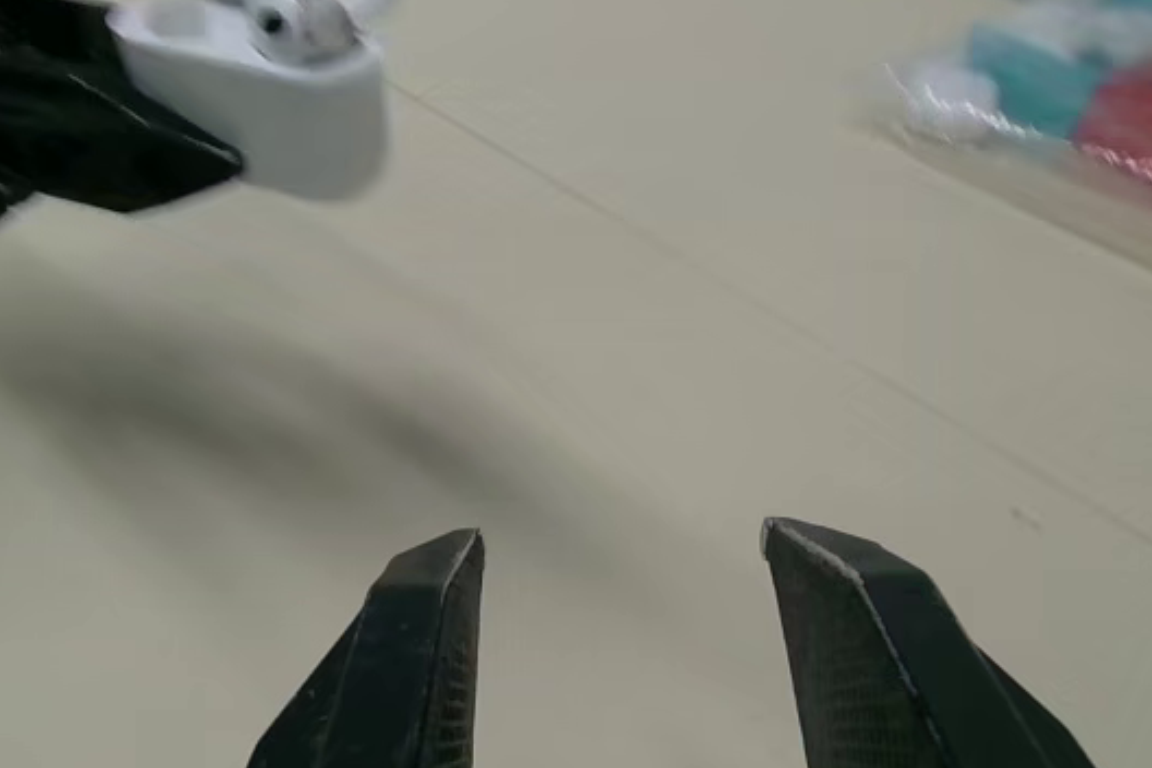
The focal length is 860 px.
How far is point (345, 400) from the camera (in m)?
0.281
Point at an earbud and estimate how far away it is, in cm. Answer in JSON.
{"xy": [300, 22], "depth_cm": 15.2}
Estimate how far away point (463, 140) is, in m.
0.386
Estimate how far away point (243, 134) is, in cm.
16.5
